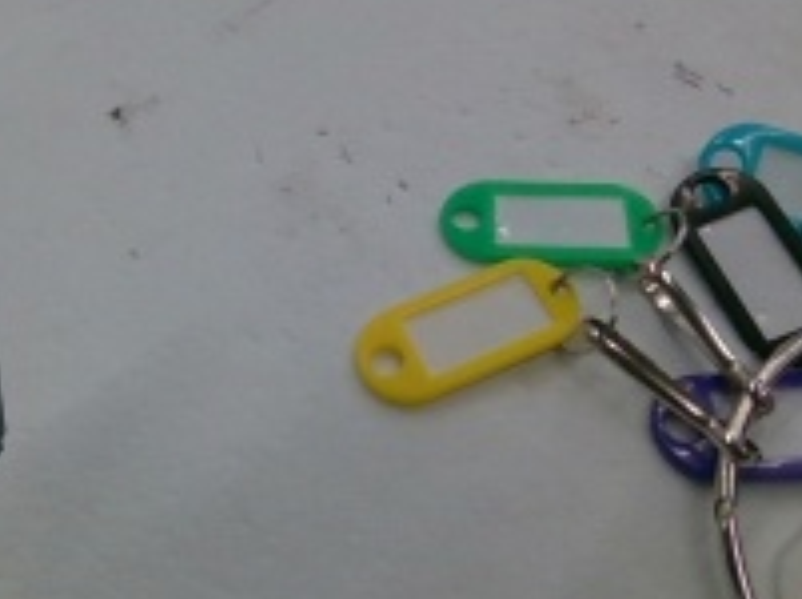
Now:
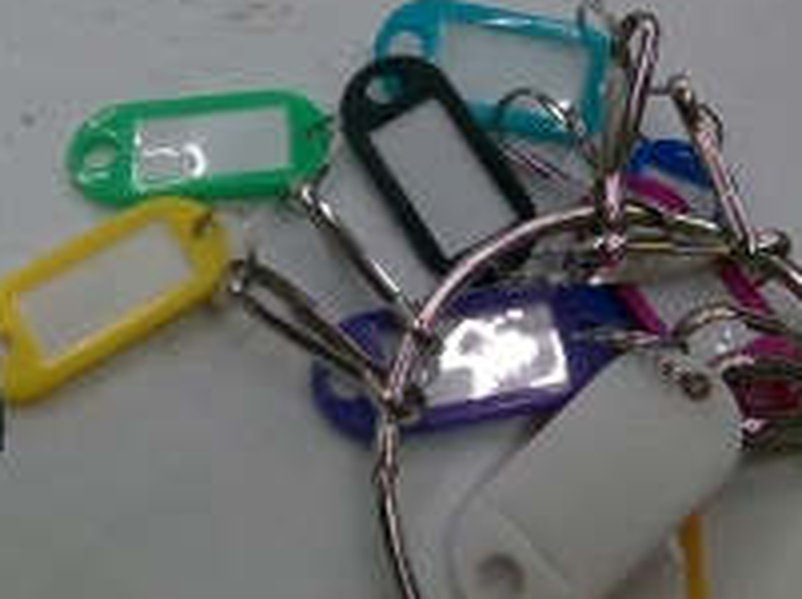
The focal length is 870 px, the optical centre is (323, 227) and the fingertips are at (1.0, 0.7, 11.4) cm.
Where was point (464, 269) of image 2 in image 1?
[790, 349]
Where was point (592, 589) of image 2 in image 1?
out of view
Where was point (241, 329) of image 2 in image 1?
[587, 374]
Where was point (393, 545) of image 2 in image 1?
[735, 563]
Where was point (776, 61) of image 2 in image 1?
out of view
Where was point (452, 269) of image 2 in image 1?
[776, 349]
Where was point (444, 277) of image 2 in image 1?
[769, 355]
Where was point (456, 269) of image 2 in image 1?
[782, 349]
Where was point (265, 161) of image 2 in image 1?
[608, 241]
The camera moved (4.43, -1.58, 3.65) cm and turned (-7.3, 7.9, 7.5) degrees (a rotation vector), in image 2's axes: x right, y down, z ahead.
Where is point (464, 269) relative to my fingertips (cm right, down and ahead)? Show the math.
Same point in image 1: (790, 349)
Lens distortion: small
Without the rotation = (790, 349) rotated by (7.3, -7.9, -7.5) degrees = (647, 183)
Disparity in x = 647 - 464 = 183 px
Pixels from centre = 647 - 323 = 324 px
Depth = (focal length * move right - pixels from centre * move ahead) / disparity = (870 * 4.43 - 324 * 3.65) / 183 = (3854.1 - 1182.6) / 183 = 2671.5 / 183 = 14.6 cm
Right of the camera = (x - centre x) * depth / focal length = (464 - 323) * 14.6 / 870 = 2.4 cm
Down from the camera = (y - centre y) * depth / focal length = (269 - 227) * 14.6 / 870 = 0.7 cm
Offset = (right, down, depth) - fingertips = (2.4, 0.7, 14.6) - (1.0, 0.7, 11.4) = (1.4, 0.0, 3.2) cm
Between the fingers? no
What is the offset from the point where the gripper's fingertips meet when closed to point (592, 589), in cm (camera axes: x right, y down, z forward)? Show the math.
Same point in image 1: out of view, so can't triangulate
Depth ≈ 12.0 cm
Right of the camera = (x - centre x) * depth / focal length = (592 - 323) * 12.0 / 870 = 3.7 cm
Down from the camera = (y - centre y) * depth / focal length = (589 - 227) * 12.0 / 870 = 5.0 cm
Offset = (right, down, depth) - fingertips = (3.7, 5.0, 12.0) - (1.0, 0.7, 11.4) = (2.7, 4.3, 0.6) cm
Between the fingers? no
